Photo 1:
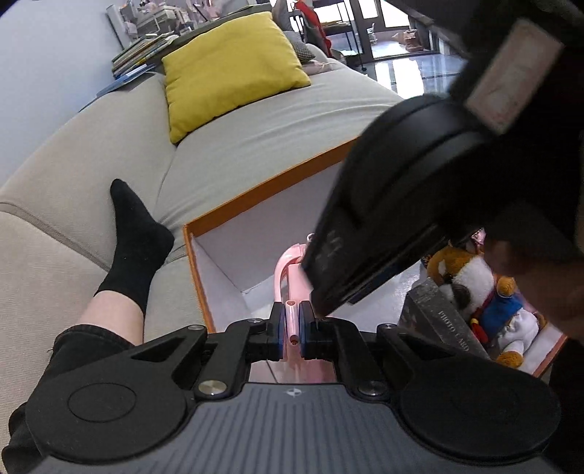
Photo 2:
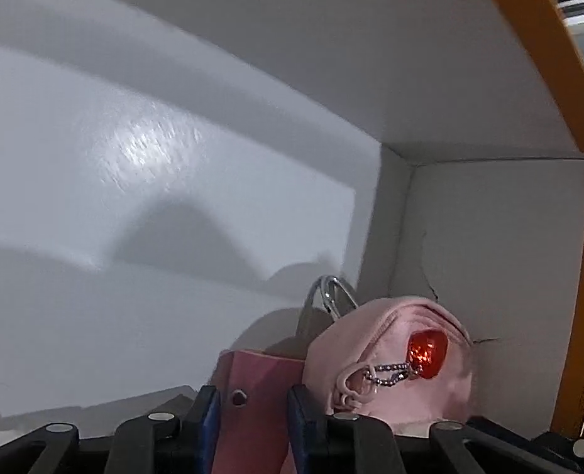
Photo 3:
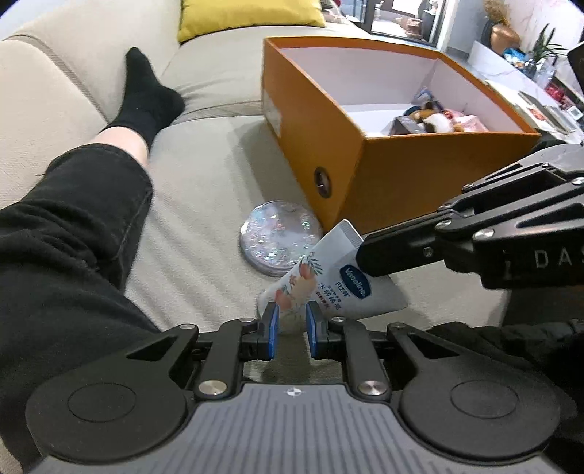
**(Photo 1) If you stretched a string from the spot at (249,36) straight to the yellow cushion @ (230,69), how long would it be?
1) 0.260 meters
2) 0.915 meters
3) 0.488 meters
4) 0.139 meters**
4

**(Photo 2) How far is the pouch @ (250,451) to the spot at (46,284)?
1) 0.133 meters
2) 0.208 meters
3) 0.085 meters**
3

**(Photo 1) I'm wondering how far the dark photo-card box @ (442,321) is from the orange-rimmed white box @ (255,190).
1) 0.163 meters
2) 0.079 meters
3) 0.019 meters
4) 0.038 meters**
1

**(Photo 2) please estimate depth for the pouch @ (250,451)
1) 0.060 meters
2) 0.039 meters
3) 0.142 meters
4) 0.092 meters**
3

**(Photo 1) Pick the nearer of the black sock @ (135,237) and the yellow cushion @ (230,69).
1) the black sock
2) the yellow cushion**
1

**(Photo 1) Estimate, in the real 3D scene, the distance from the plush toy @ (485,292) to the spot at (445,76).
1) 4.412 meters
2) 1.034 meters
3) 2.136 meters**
3

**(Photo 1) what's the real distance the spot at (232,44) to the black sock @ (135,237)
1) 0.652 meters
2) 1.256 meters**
1

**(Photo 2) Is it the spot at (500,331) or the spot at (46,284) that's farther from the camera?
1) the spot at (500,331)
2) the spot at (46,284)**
1

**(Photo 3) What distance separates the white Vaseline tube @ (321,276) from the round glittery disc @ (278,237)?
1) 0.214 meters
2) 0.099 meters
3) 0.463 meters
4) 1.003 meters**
2

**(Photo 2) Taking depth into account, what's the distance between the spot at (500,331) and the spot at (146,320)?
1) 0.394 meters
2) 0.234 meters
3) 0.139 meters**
3

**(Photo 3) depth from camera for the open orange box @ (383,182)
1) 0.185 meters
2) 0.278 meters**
1

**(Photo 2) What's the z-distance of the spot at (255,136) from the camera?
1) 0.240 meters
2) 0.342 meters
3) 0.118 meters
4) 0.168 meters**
4

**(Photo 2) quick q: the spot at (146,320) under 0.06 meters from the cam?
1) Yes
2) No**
2

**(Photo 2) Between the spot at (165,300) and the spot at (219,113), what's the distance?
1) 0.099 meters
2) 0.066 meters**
2

